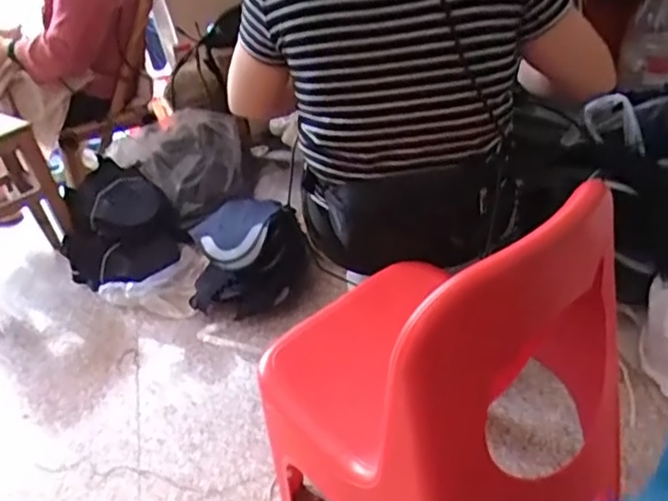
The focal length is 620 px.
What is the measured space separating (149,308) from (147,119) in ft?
2.580

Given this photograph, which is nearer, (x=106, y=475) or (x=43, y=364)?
(x=106, y=475)

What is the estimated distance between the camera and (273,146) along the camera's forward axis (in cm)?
250.6

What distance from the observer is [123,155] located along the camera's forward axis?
1.872 metres

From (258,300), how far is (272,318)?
0.053 meters

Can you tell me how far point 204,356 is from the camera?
53.40 inches

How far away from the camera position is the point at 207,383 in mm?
1283

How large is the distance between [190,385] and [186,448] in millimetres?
166

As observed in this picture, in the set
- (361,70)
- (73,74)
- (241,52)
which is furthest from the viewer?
(73,74)

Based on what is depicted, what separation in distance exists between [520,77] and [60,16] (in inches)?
51.19

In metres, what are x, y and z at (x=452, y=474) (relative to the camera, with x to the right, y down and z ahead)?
(0.113, 0.214, 0.588)

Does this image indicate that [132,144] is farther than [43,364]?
Yes

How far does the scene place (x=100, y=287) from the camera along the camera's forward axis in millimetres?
1623

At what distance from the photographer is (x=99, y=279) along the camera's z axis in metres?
1.643

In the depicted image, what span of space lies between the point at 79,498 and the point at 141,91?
1.301 meters

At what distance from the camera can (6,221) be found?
2095 millimetres

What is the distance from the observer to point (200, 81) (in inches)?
80.43

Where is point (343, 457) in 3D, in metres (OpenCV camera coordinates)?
(0.011, 0.226, 0.679)

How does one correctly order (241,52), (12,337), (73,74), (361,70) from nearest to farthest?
(361,70) → (241,52) → (12,337) → (73,74)

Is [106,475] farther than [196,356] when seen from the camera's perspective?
No

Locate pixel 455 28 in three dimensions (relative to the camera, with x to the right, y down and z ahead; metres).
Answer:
(0.164, -0.300, 0.830)

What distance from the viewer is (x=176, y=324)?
4.843ft

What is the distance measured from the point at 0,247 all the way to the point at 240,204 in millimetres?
1034
